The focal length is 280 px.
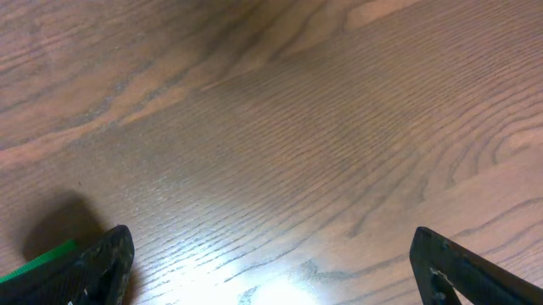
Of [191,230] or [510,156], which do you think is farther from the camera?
[510,156]

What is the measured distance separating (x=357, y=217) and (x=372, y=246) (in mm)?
32

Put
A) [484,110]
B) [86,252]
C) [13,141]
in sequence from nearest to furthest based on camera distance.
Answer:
[86,252], [13,141], [484,110]

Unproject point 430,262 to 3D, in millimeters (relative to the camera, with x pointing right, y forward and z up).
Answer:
(51, 86, -35)

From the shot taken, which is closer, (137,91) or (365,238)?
(137,91)

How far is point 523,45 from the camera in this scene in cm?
27.6

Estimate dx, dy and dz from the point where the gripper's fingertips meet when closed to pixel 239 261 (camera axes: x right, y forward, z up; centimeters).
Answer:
(-2.6, 15.4, -6.5)

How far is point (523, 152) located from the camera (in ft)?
0.913

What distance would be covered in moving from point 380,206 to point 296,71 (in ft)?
0.492

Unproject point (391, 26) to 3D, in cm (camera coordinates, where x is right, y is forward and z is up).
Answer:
(11.7, 26.0, 11.9)

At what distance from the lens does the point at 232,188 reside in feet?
0.808

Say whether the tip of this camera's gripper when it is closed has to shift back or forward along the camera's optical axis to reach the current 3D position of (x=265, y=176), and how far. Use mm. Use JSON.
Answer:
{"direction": "forward", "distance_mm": 155}

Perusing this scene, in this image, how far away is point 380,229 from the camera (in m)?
0.263

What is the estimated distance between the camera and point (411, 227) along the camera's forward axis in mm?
266

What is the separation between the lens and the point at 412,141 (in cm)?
26.4

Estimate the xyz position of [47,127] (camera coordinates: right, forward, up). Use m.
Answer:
(-0.185, 0.228, 0.020)

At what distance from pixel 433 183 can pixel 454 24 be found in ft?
0.518

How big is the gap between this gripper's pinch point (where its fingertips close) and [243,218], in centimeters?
15.7

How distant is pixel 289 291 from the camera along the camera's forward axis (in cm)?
25.4

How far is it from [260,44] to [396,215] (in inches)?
8.10

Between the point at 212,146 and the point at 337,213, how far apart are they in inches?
5.15

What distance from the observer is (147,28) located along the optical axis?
23.5 centimetres

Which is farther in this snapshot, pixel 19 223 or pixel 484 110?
pixel 484 110

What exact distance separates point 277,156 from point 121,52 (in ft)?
0.527

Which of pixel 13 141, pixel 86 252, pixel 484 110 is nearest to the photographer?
pixel 86 252

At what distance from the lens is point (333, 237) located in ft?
0.845

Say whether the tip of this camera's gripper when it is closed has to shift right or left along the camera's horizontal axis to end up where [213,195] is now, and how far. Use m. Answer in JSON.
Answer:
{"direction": "left", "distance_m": 0.049}
